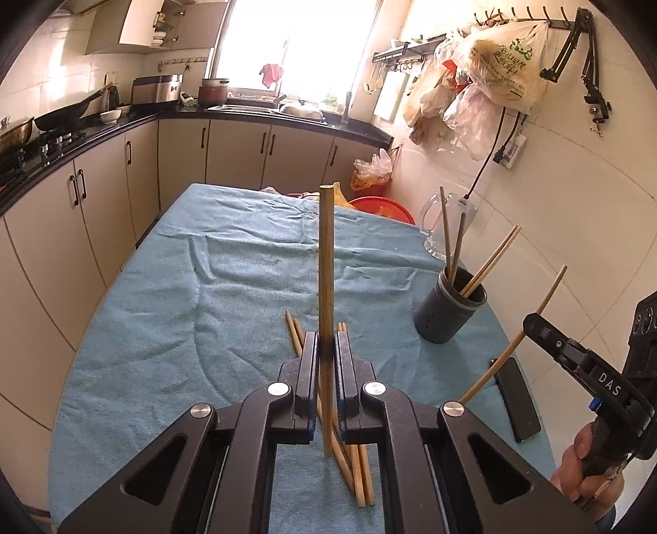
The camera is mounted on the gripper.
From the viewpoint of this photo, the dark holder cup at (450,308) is thirty-two centimetres away.
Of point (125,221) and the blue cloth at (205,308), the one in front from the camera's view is the blue cloth at (205,308).
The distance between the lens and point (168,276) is thirty-one centimetres.
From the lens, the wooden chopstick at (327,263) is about eleven centimetres away.
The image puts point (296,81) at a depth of one hundred fifty centimetres.
